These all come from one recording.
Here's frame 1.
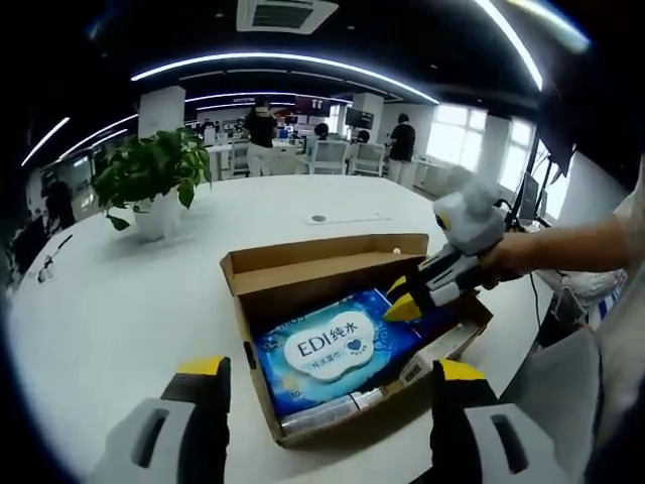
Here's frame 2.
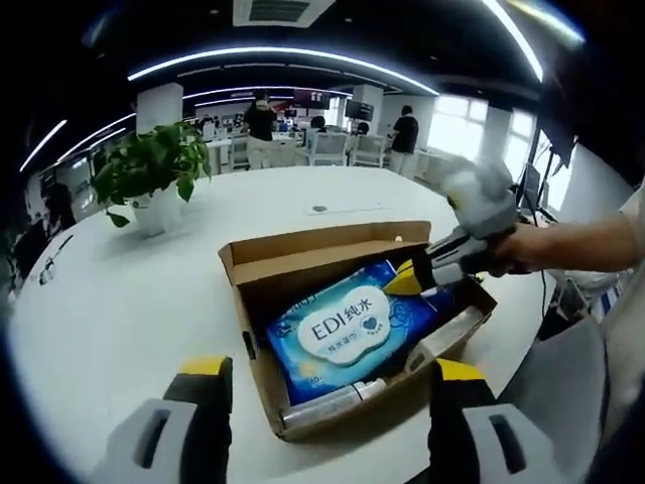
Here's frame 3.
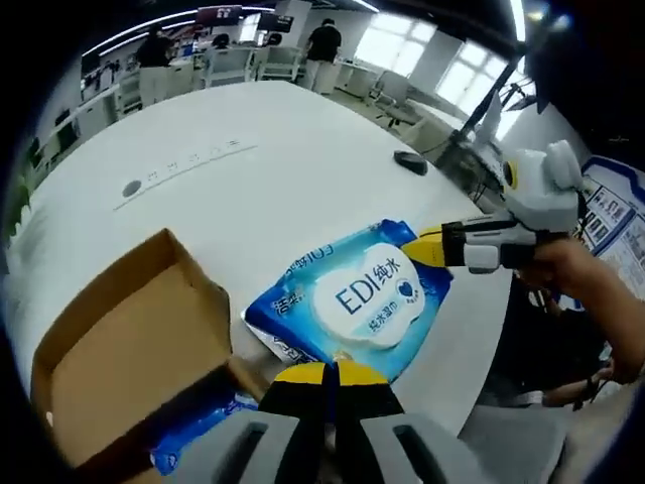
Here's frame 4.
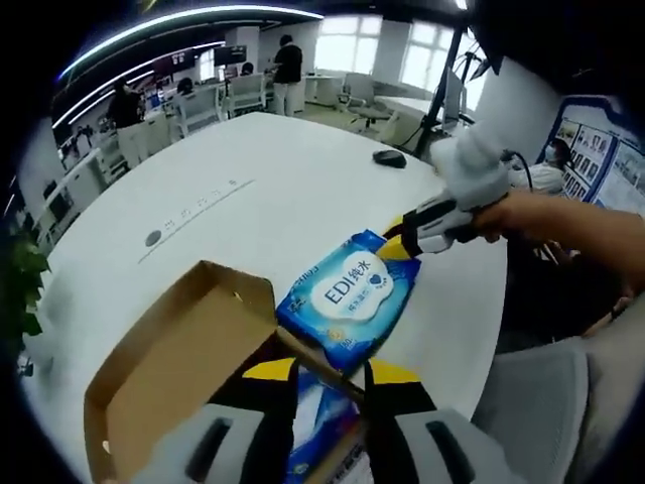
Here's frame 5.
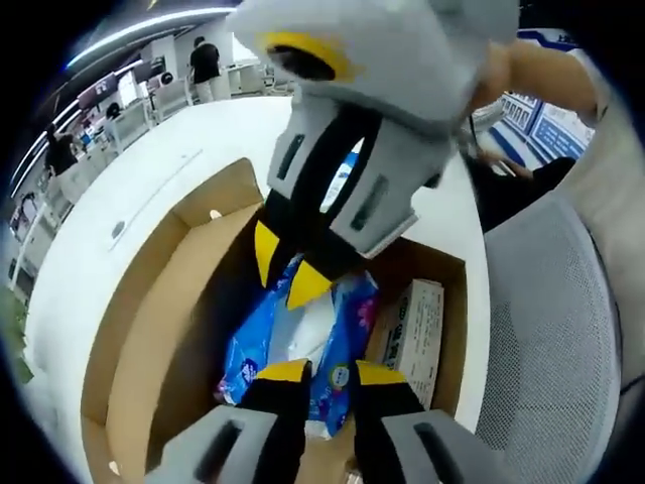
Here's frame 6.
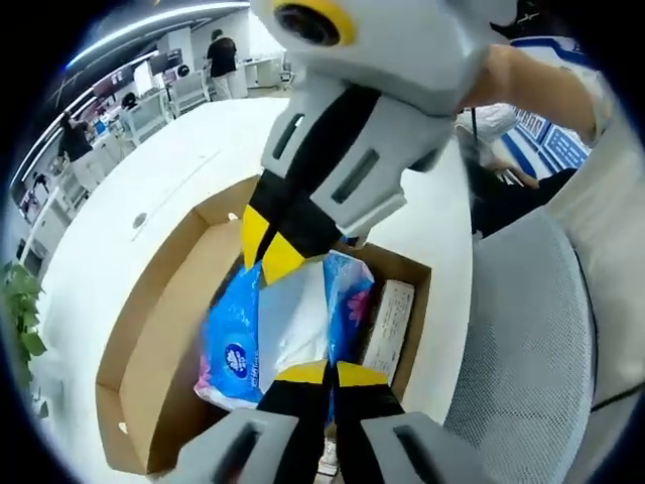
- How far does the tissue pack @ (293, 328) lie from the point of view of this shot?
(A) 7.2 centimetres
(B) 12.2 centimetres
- (B) 12.2 centimetres
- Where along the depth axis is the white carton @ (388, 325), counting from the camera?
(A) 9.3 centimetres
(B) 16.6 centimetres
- (B) 16.6 centimetres
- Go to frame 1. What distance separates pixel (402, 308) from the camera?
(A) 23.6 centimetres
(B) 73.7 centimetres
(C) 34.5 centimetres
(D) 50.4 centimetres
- (A) 23.6 centimetres
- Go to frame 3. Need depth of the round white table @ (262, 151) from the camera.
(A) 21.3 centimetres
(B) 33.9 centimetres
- (B) 33.9 centimetres
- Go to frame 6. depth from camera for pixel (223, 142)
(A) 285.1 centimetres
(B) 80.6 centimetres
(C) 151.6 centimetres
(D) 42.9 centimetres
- (D) 42.9 centimetres
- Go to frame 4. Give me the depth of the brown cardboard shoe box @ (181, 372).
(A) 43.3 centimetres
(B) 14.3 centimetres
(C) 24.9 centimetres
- (B) 14.3 centimetres
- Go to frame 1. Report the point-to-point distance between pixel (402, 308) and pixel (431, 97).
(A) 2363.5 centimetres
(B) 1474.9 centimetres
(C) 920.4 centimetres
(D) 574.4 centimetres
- (D) 574.4 centimetres
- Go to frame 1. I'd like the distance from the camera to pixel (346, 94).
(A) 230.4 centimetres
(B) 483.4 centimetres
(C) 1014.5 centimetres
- (B) 483.4 centimetres
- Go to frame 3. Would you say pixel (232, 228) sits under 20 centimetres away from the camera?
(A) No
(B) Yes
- (A) No
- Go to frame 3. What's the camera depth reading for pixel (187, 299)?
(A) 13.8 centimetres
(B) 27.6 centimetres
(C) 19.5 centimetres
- (A) 13.8 centimetres
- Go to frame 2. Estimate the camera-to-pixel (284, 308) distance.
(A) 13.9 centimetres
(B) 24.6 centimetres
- (B) 24.6 centimetres
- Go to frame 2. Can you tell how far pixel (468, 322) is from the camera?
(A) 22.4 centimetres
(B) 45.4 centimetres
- (A) 22.4 centimetres
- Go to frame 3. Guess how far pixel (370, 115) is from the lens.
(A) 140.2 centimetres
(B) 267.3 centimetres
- (B) 267.3 centimetres
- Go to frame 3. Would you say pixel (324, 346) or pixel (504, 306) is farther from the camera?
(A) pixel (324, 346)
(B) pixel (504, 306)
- (B) pixel (504, 306)
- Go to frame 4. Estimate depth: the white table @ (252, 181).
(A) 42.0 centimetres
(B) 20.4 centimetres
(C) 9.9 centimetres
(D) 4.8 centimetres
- (A) 42.0 centimetres
